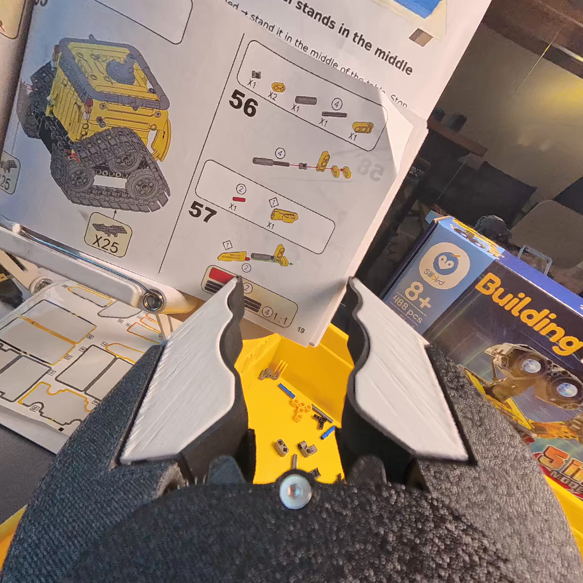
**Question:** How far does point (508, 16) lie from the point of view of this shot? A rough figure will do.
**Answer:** 107 inches.

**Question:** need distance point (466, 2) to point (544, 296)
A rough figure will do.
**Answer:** 8 inches.

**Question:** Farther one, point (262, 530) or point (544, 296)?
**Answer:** Point (544, 296).

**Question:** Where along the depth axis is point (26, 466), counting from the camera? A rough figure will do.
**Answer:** 8 inches.

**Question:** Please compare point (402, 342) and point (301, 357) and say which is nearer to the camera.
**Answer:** Point (402, 342).

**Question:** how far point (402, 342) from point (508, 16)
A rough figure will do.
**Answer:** 162 inches.

